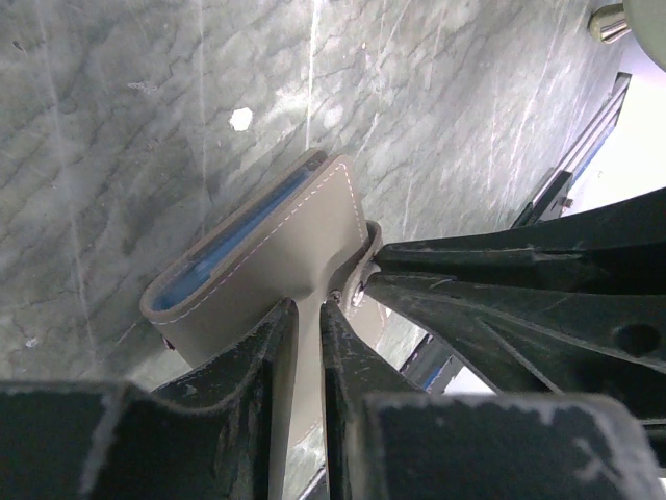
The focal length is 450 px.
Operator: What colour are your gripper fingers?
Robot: Black
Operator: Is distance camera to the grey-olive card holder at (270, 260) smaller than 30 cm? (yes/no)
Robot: yes
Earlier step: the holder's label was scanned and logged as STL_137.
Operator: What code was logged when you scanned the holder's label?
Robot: STL_137
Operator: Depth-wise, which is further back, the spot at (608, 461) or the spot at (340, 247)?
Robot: The farther one is the spot at (340, 247).
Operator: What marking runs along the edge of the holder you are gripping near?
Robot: A line of pale stitching
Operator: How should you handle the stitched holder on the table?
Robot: Grip its flap gently so the soft material isn't creased or torn.
